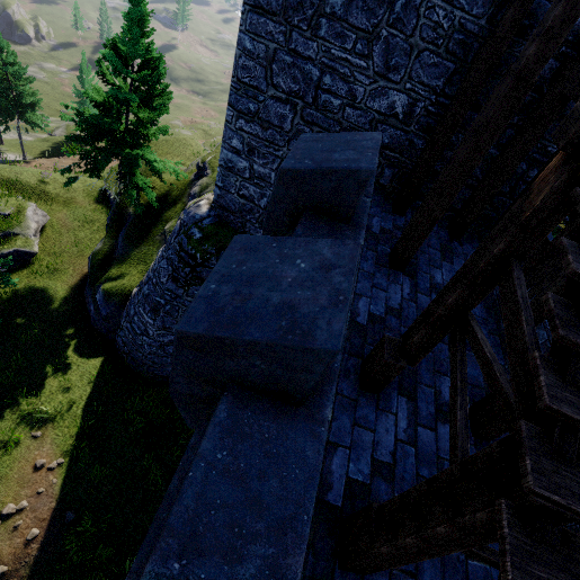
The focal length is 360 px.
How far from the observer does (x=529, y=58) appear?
395cm

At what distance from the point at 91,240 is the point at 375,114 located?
17.8m

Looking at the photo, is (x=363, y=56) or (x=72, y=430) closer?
(x=363, y=56)

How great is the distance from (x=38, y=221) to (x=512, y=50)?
21059mm

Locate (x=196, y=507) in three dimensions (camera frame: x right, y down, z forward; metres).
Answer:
(-0.64, 1.50, 2.62)

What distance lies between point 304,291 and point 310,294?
0.07 meters

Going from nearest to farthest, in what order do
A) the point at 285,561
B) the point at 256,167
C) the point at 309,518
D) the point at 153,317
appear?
1. the point at 285,561
2. the point at 309,518
3. the point at 256,167
4. the point at 153,317

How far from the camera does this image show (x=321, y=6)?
6.49 meters

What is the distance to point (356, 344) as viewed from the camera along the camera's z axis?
531 centimetres

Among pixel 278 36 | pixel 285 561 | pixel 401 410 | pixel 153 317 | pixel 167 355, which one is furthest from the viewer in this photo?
pixel 167 355

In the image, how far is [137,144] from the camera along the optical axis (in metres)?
15.4

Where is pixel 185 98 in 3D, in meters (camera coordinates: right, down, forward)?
(-22.32, -41.27, 76.41)

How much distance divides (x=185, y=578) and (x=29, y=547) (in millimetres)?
11853

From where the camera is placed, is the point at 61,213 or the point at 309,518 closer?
the point at 309,518

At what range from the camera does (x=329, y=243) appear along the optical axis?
11.5ft

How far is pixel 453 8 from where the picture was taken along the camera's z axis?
5852 mm

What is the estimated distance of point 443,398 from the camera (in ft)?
16.7

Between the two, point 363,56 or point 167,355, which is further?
point 167,355

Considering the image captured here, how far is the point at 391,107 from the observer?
23.6 ft

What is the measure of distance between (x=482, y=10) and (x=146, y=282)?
11622 millimetres

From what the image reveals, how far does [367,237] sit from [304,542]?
218 inches

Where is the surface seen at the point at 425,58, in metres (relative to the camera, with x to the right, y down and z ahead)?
(2.55, -4.38, 6.45)

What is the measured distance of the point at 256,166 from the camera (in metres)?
9.20
